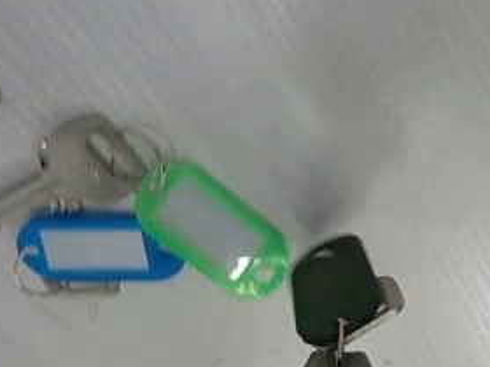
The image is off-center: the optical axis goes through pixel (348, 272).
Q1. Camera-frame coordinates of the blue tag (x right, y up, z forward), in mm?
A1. (-77, 7, 198)

